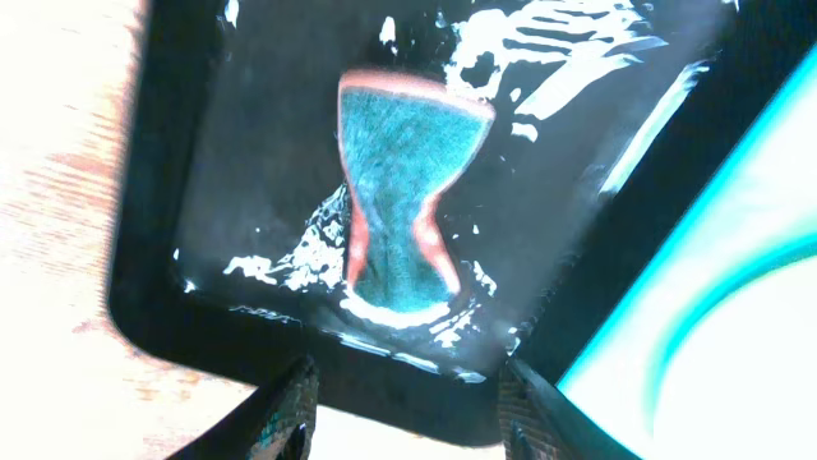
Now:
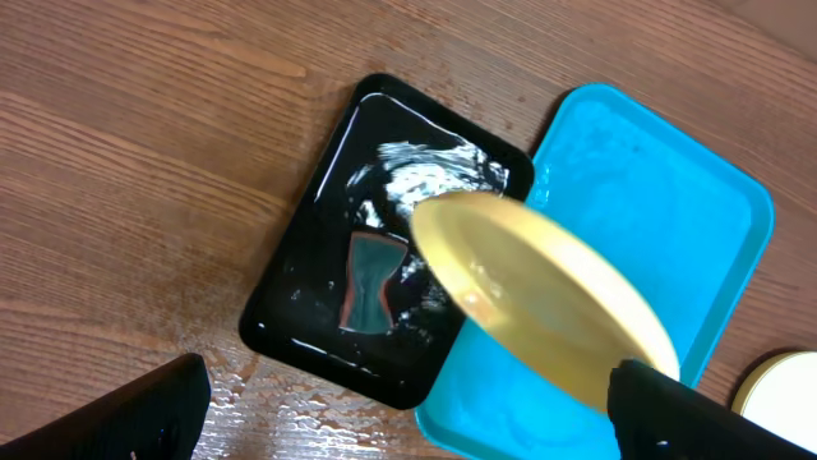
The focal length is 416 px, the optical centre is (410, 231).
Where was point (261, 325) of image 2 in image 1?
[193, 285]
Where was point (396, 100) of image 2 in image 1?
out of view
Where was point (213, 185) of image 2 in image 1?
out of view
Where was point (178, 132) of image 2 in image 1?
out of view
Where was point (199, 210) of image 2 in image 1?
out of view
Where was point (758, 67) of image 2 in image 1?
out of view
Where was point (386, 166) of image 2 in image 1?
out of view
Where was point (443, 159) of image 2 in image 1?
out of view
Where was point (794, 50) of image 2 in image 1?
out of view
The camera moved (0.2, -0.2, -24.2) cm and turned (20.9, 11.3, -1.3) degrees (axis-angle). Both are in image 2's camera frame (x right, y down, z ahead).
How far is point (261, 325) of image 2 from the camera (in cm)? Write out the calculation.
Same point in image 1: (193, 285)
Lens distortion: small
Corrected for the turn = (193, 285) rotated by (-20.9, -11.3, 1.3) degrees = (29, 470)
Shift in x = 29 - 261 = -232 px
Pixels from centre = 29 - 410 = -381 px
Depth = (focal length * move right - pixels from centre * move ahead) / shift = (416 * 0.2 - (-381) * (-24.2)) / (-232) = (83.2 - 9220.2) / (-232) = -9137 / (-232) = 39.4 cm
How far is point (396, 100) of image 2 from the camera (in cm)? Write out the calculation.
Same point in image 1: out of view, so can't triangulate
Estimated depth: about 40.0 cm
